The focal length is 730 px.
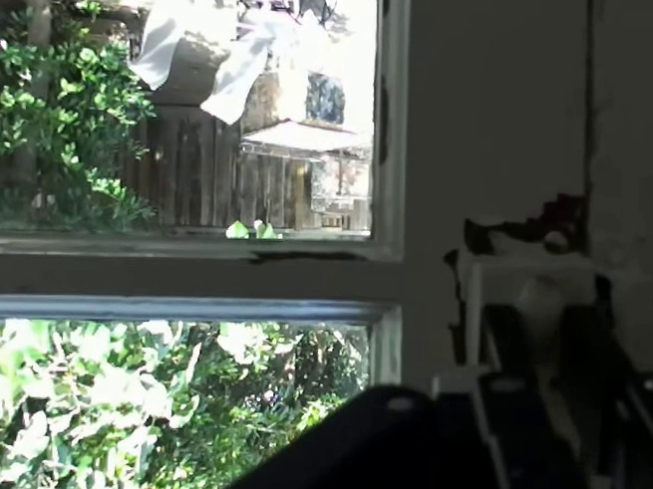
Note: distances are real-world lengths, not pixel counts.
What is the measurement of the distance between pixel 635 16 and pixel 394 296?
9.9 centimetres

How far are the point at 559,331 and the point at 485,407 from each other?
5.4 cm

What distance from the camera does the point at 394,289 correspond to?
0.19m

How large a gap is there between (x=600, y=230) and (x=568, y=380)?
0.05 meters

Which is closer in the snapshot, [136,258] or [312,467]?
[312,467]

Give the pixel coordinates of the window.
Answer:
(60, 272)

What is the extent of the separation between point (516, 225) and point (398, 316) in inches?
1.54

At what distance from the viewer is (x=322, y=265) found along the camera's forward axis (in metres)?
0.19

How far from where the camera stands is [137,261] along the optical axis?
7.44 inches

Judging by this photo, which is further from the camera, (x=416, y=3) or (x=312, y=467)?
(x=416, y=3)

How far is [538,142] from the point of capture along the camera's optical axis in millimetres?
189

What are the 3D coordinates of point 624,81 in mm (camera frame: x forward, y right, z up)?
(190, 80, 44)

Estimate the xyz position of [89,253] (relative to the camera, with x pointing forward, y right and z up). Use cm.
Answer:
(19.2, -5.9, -0.2)

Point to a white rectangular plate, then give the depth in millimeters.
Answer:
(503, 272), 176 millimeters

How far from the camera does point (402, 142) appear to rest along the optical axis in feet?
0.63

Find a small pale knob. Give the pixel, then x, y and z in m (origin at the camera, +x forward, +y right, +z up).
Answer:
(541,299), at (0.164, 0.050, -0.013)

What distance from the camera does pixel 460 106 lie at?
0.619ft

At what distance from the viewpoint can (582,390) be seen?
0.463 ft

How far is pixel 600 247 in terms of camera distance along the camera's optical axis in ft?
0.61
